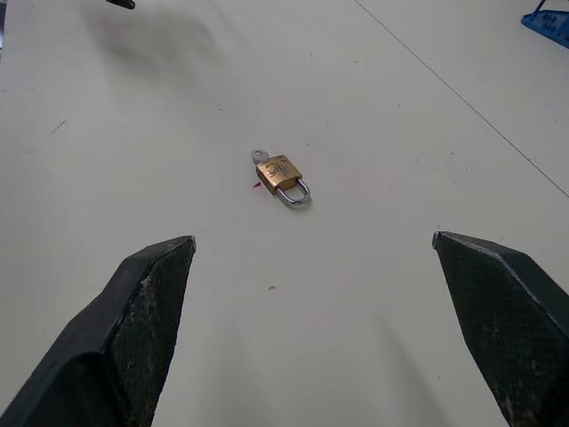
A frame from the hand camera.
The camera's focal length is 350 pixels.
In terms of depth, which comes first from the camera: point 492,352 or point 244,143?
Point 492,352
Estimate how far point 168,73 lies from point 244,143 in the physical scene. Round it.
10 cm
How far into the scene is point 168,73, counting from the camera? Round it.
29 cm
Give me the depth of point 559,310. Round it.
6 cm
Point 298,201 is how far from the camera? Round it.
22 cm
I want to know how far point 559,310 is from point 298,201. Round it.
17 cm
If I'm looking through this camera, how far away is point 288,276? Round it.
19 cm
